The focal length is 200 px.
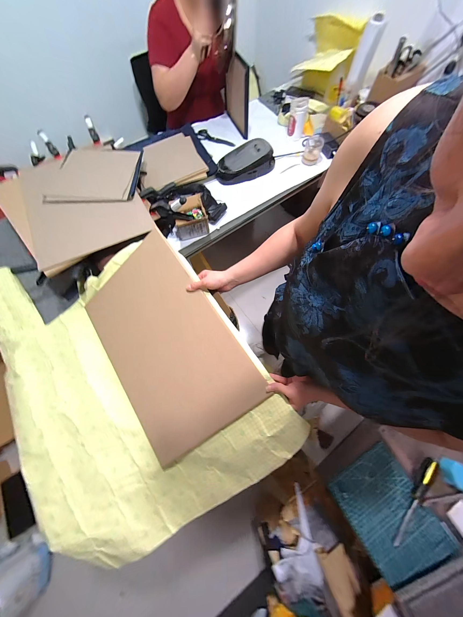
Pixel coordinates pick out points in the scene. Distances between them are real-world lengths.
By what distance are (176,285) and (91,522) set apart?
0.71 meters

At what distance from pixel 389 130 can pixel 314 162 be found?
1.09 meters

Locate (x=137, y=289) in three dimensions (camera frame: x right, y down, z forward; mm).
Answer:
(-318, -63, 695)

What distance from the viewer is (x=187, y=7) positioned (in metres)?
0.90

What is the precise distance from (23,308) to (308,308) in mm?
1029

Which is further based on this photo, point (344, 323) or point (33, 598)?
point (33, 598)

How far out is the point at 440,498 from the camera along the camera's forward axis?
0.58 m

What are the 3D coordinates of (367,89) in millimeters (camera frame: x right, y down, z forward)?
(673, -1083, 1011)

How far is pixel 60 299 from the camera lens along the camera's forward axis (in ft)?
2.69

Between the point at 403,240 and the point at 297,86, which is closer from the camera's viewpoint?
the point at 403,240

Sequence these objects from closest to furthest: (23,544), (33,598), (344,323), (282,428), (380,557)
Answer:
(344,323), (282,428), (380,557), (33,598), (23,544)

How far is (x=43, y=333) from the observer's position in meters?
0.76

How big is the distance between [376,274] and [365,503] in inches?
29.48

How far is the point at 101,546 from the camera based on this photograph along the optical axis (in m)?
0.56

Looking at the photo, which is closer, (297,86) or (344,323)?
(344,323)

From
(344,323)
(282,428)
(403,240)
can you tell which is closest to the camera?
(403,240)

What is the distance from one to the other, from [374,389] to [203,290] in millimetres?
454

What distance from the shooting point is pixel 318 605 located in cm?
66.2

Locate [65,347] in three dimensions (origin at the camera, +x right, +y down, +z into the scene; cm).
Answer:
(-60.4, 14.1, 74.7)

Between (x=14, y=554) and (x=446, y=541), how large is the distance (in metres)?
1.88

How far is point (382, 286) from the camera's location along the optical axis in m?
0.20

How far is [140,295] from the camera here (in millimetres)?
692

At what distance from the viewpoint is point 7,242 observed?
2.967ft
